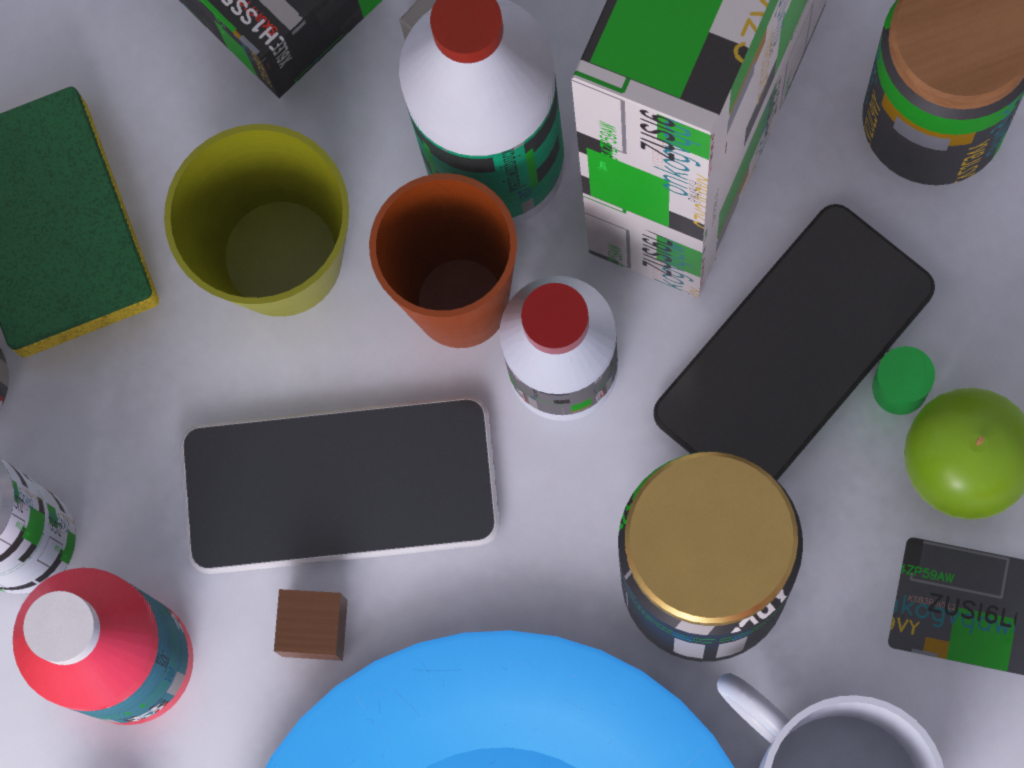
- point (895, 397) depth from viewpoint: 1.23m
- the bottle at (560, 347) depth (from camera): 1.16m
- camera-to-mug at (833, 731) distance: 1.23m
- the cylinder at (903, 380) distance from lens: 1.23m
- nearest to cam (point (36, 606)|point (108, 377)): Point (36, 606)
- camera depth of point (606, 666): 1.22m
